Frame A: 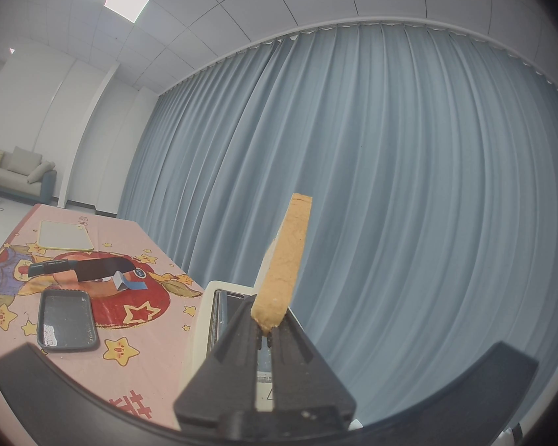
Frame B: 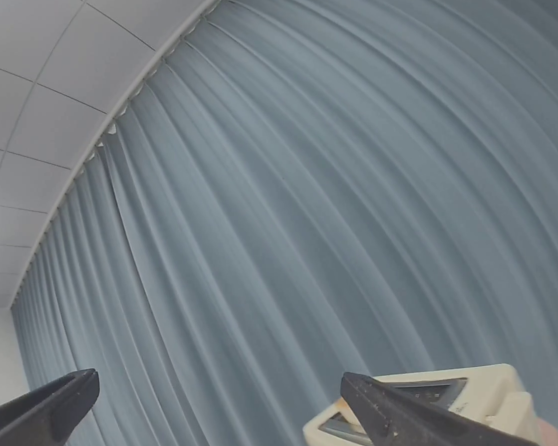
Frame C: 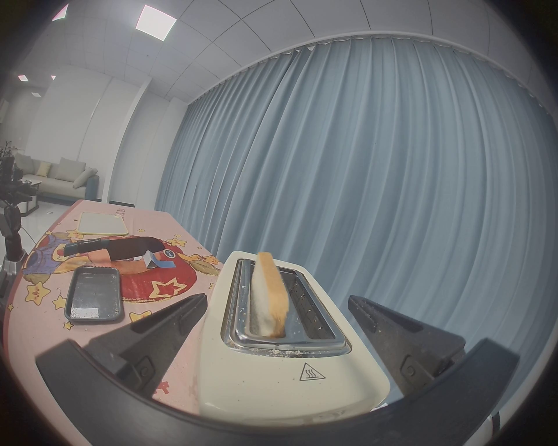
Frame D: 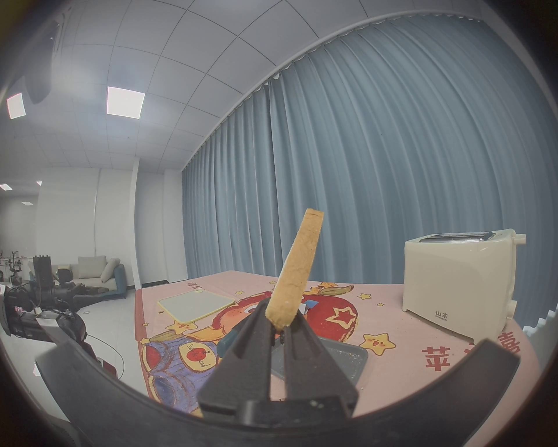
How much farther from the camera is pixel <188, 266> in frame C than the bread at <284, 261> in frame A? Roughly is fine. 32 centimeters
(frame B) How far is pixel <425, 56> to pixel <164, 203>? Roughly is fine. 139 centimeters
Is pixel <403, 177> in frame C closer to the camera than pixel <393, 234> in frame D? yes
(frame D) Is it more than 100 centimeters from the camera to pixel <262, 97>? yes
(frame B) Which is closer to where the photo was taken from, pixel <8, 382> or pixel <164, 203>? pixel <164, 203>
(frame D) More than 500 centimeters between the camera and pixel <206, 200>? no
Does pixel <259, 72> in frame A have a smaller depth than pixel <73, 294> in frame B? yes
